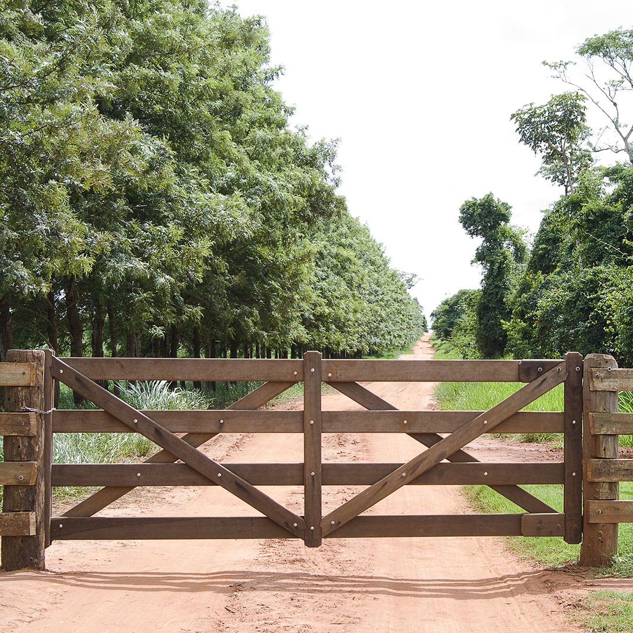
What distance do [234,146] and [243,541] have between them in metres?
15.7

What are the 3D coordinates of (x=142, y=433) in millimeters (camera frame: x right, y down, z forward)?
(-1409, 948, 5648)

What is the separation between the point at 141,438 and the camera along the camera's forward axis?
39.1 feet

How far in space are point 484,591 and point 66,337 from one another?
30709mm

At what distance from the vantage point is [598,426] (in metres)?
5.75

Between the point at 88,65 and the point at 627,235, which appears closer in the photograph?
the point at 88,65

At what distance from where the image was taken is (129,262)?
44.7ft

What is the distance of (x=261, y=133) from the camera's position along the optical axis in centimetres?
2353

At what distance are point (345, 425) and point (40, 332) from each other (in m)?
16.7

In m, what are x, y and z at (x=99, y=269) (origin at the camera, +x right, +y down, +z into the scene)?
(-4.26, -0.91, 13.67)

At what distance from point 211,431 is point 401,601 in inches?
77.6

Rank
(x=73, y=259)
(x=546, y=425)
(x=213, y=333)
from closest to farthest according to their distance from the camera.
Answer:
(x=546, y=425)
(x=73, y=259)
(x=213, y=333)

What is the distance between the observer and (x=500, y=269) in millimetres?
44125

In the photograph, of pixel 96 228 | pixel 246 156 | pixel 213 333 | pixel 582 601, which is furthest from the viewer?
pixel 213 333

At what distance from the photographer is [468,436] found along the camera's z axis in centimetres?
572

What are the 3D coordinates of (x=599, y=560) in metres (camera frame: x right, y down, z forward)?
(2.36, 2.03, 5.82)

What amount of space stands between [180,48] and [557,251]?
24.2 meters

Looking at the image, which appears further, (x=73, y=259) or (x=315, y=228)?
(x=315, y=228)

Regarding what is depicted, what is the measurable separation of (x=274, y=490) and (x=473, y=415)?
14.2 ft

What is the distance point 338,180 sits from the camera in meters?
33.0

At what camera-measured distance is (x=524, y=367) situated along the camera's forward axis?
5902 mm

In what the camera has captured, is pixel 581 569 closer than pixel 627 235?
Yes

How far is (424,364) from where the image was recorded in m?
5.86
